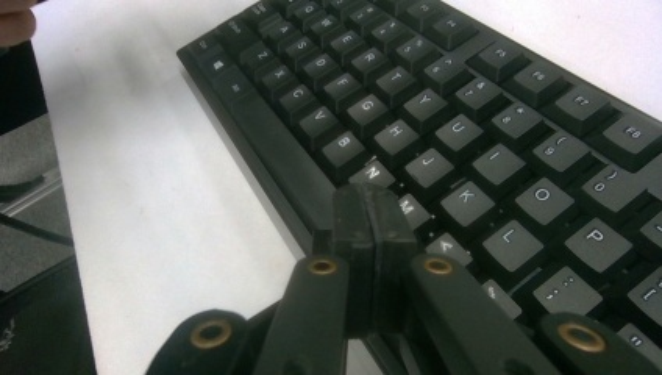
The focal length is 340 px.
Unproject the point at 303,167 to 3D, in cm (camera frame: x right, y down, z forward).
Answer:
(-1.1, -0.8, 13.8)

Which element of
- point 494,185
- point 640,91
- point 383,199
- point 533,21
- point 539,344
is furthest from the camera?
point 533,21

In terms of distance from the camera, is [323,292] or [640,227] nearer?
[323,292]

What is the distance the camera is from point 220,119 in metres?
0.17

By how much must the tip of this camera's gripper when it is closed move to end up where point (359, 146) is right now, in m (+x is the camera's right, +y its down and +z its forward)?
(0.003, -0.023, 0.023)

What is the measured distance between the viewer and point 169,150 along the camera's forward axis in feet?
0.60

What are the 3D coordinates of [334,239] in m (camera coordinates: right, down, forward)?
(0.001, 0.012, 0.075)

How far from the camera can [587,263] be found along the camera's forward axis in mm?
98

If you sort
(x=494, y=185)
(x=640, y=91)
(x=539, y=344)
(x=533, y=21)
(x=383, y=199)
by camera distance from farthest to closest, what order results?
(x=533, y=21)
(x=640, y=91)
(x=494, y=185)
(x=383, y=199)
(x=539, y=344)

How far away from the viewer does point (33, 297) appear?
270mm

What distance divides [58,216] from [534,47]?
4.127ft

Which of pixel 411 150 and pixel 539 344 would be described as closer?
pixel 539 344

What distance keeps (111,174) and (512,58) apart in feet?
0.67

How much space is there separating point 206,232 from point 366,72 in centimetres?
10.2

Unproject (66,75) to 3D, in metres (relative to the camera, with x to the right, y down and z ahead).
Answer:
(-0.185, -0.078, 0.236)

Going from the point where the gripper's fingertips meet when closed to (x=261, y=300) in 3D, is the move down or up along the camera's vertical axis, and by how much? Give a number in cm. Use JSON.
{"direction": "down", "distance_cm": 3.8}

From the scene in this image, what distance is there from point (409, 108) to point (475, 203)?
48 millimetres

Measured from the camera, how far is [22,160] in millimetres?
1172

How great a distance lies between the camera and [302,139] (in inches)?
5.87

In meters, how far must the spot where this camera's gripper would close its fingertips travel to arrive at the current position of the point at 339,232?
0.04

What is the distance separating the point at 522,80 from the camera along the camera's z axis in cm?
13.4

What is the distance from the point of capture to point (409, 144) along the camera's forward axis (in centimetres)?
13.1

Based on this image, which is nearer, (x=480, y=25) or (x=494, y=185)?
(x=494, y=185)

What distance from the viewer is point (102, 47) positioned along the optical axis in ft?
0.81

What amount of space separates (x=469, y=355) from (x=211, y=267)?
120 millimetres

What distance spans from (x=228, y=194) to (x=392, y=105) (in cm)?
8.5

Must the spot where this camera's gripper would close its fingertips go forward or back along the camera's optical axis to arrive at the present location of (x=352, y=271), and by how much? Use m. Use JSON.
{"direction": "back", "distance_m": 0.038}
